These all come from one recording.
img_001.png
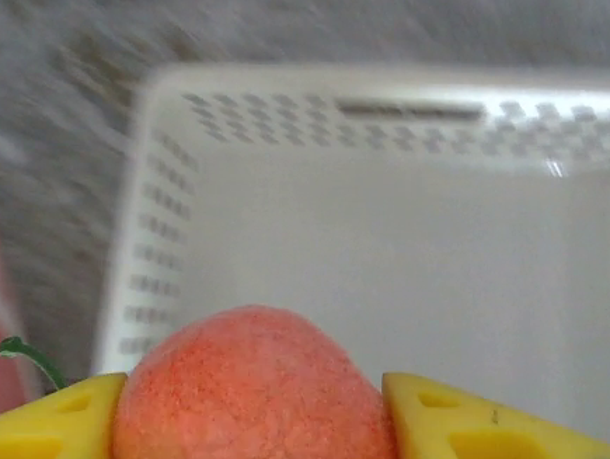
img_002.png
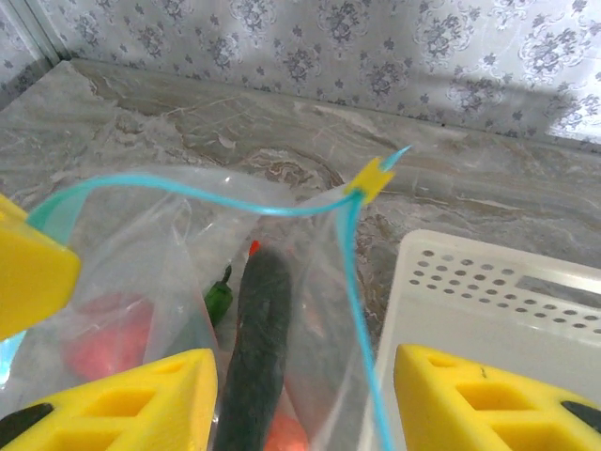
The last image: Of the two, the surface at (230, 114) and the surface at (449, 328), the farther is the surface at (230, 114).
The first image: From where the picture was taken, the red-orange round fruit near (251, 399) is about 7.7 cm away.
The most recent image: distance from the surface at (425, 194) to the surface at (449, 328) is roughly 15.4 cm
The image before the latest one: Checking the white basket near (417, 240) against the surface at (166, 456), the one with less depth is the surface at (166, 456).
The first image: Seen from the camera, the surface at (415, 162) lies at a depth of 32.1 cm.
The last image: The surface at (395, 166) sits 43.2 cm from the camera.
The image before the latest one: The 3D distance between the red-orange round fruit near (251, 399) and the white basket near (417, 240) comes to 24.7 cm.
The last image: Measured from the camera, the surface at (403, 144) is 45.4 cm away.
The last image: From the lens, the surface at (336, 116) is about 48.6 cm away.
